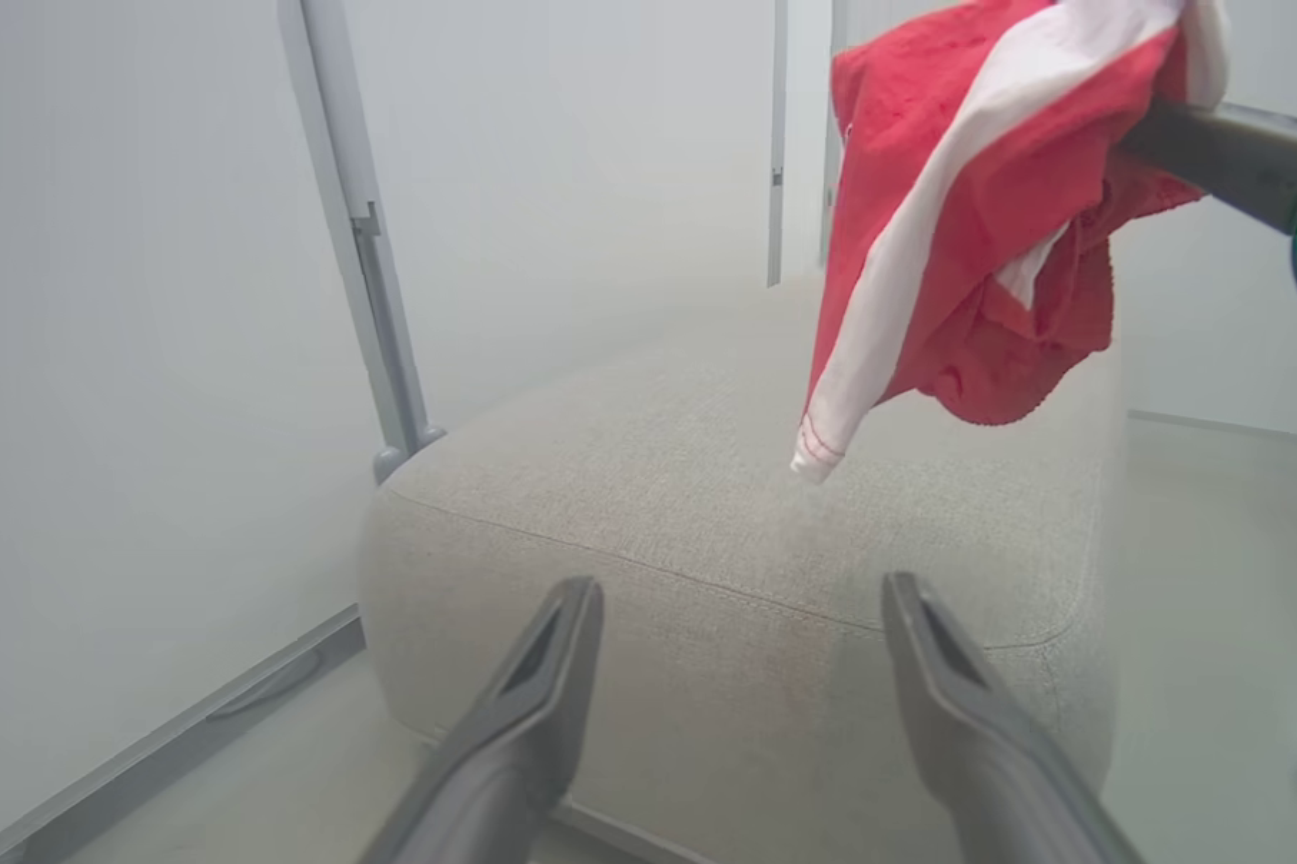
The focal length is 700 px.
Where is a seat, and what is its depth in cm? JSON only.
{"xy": [728, 574], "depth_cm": 39.9}
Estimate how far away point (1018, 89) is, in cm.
16.3
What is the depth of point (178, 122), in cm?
53.8
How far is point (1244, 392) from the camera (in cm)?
115.8
